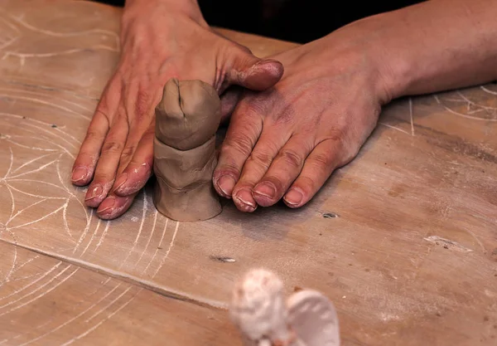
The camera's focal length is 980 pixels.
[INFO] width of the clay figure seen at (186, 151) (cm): 4.9
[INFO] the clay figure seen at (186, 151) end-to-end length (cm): 11.0
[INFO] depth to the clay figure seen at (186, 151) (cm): 78.1
